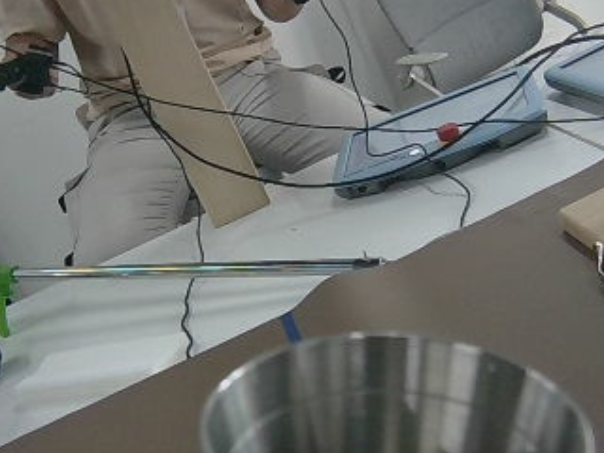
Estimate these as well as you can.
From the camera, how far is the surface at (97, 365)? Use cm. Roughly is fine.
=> 100 centimeters
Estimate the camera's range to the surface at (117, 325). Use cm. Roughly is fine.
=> 112 centimeters
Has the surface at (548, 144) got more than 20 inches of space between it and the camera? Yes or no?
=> Yes
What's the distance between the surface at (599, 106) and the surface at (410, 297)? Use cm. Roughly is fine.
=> 59 centimeters
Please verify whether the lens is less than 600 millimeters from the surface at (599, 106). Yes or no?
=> No
